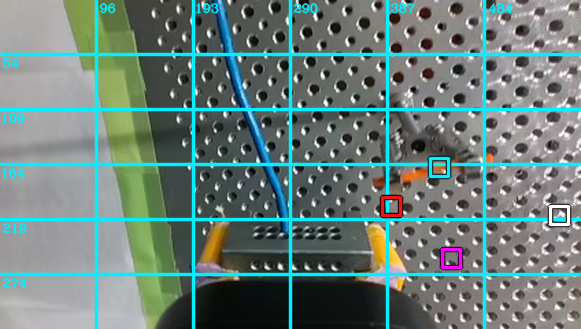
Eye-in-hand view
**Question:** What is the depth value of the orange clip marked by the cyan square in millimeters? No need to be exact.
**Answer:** It's roughly 146 millimetres from the lens.

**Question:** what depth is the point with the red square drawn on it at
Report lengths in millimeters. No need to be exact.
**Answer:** Estimated at 323 millimetres.

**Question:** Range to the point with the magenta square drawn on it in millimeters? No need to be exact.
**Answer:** It's about 328 millimetres away.

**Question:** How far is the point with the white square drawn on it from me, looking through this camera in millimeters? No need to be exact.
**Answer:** Close to 303 millimetres.

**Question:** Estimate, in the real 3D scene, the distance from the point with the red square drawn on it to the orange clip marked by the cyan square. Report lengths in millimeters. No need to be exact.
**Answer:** 181 millimetres

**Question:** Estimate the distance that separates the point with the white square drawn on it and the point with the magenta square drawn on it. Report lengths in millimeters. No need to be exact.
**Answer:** Around 82 millimetres.

